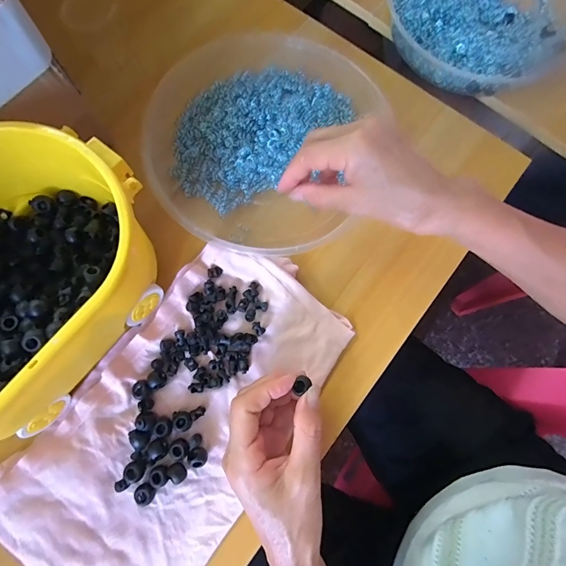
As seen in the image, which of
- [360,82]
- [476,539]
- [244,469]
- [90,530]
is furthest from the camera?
[360,82]

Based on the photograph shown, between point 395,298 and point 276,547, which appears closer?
point 276,547

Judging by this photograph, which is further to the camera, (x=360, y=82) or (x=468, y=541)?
(x=360, y=82)

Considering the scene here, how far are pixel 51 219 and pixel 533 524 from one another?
1.497 feet

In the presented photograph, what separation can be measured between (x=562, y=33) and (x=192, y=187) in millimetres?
436

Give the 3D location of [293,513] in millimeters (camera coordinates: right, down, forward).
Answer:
(7, 153, 227)

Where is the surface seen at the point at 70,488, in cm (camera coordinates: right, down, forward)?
(-16.7, 16.1, 26.8)

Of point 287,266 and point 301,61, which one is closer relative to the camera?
point 287,266

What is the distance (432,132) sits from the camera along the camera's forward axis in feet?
1.27

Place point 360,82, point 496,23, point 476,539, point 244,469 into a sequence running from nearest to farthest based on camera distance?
point 244,469
point 476,539
point 360,82
point 496,23

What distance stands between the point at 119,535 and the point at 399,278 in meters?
0.32

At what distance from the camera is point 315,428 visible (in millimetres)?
240

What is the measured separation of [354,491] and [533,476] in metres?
0.25

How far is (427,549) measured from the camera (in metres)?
0.32

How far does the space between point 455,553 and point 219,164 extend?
0.42 meters

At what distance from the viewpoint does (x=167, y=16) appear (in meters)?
0.40

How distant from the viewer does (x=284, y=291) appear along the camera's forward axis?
306 millimetres

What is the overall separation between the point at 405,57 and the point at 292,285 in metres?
0.30

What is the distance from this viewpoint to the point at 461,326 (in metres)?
0.87

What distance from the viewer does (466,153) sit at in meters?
0.38

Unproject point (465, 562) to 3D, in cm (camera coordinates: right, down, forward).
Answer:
(15.9, 24.3, 29.7)

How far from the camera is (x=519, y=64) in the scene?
14.51 inches

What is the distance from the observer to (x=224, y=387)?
292 mm
